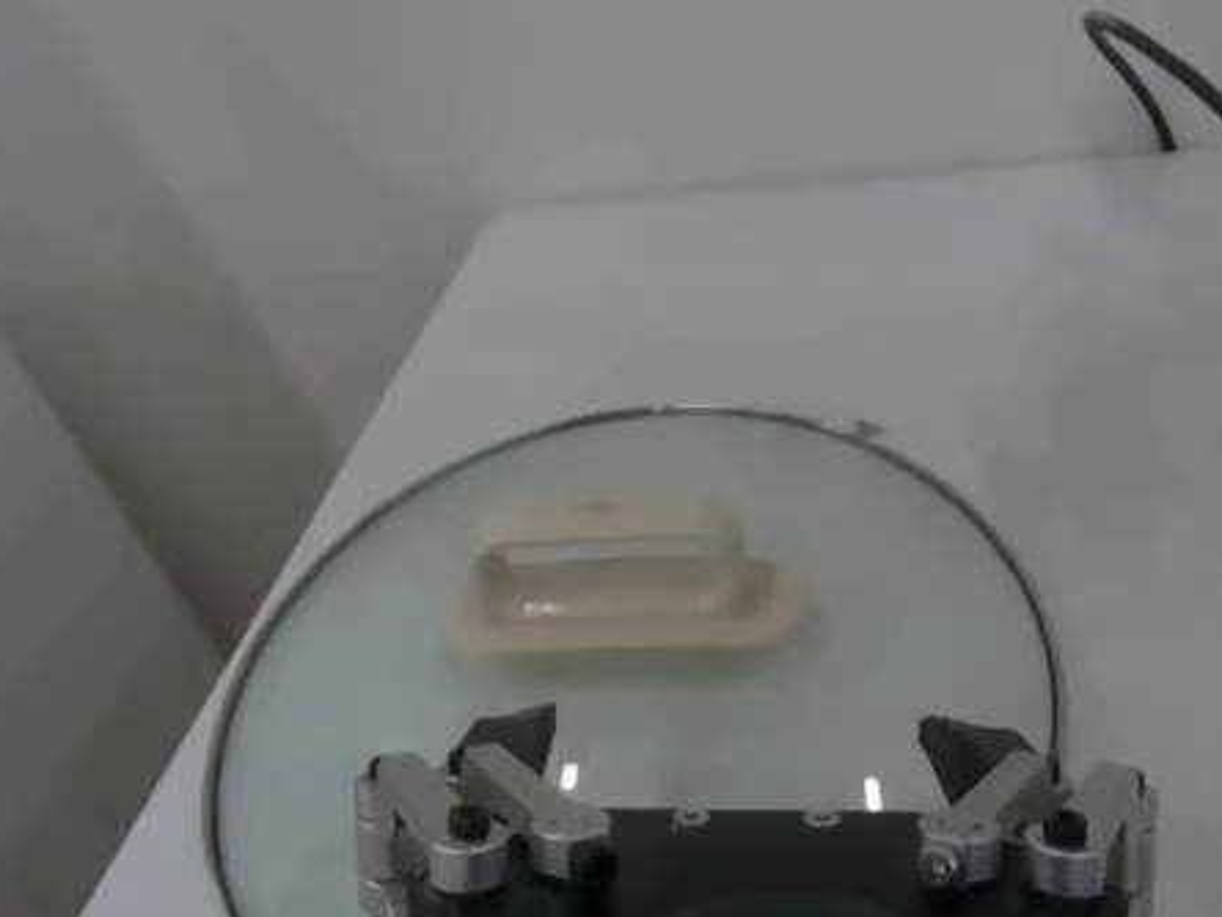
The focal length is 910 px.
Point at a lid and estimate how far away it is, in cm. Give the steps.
Position in the image: (772, 725)
Opposite edges: (207, 813), (987, 527)
Span in pixels = sqrt((987 - 207)^2 + (813 - 527)^2) = 831 px
Physical span: about 28.7 cm
Depth = focal length * physical span / span in pixels = 910 * 28.7 / 831 = 31.4 cm
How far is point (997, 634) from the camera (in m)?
0.307
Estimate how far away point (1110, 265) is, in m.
0.481
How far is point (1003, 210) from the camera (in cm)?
54.2
